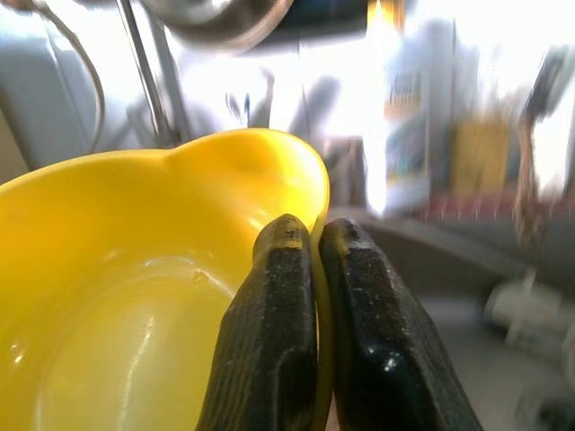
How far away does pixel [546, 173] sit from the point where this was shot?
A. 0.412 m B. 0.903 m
A
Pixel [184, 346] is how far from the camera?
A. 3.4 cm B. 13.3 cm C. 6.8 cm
B
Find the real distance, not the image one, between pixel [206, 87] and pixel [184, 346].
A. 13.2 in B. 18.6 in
B
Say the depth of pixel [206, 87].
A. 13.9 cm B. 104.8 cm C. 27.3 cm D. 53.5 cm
D
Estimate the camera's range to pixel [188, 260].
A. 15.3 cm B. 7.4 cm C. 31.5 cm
A
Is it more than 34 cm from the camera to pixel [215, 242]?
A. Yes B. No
B
